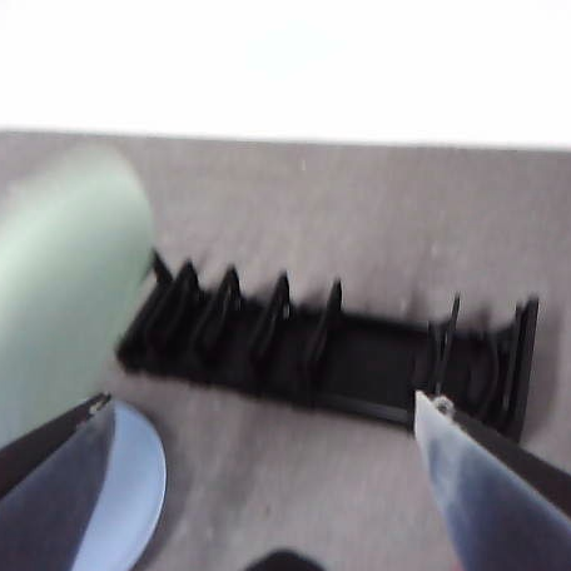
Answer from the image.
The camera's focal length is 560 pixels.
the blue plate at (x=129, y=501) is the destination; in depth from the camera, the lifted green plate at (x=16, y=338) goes farther
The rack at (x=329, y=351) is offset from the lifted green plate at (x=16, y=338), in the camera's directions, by 19.7 cm to the right, 3.1 cm down and 25.9 cm forward.
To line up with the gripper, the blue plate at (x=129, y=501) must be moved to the right in this image.
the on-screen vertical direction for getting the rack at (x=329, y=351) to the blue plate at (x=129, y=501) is down
